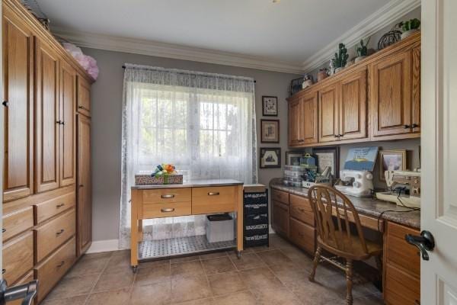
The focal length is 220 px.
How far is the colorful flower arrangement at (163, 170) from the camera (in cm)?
246.5
